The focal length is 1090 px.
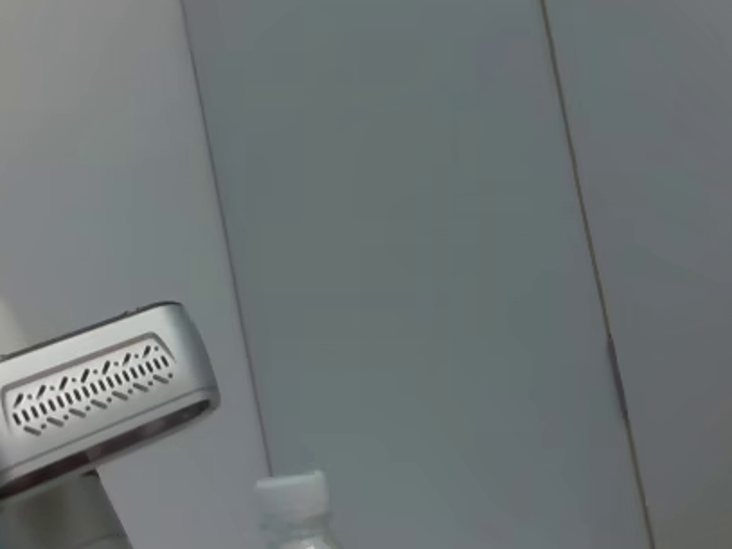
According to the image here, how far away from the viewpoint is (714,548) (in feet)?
2.089

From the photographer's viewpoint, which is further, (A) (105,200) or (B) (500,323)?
(A) (105,200)

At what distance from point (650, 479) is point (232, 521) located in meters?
0.428

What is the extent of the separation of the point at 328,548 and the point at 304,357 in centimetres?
44.5

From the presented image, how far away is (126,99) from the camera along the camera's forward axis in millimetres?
961

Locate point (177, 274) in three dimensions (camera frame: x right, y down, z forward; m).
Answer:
(-0.169, 0.000, 0.966)

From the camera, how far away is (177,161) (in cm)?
98.1

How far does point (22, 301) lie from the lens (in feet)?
2.918

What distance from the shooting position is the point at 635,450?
2.201 feet

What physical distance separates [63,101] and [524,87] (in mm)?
429

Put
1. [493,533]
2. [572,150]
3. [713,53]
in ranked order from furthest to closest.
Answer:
[493,533]
[572,150]
[713,53]

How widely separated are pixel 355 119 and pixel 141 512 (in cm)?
38.0

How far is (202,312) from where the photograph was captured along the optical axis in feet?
3.202

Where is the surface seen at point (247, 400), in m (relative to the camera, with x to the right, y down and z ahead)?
(-0.108, 0.115, 0.988)

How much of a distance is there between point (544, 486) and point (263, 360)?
1.070ft

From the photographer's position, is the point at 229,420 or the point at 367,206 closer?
the point at 367,206

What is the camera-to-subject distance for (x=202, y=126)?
99.9 cm

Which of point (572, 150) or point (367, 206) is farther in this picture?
point (367, 206)

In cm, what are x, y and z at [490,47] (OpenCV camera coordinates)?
(8.1, -14.9, 71.9)

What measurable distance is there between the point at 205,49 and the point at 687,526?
0.587m

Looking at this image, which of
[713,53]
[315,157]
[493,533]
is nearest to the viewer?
[713,53]

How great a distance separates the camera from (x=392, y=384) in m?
0.837

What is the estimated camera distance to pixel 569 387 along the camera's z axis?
0.703 metres
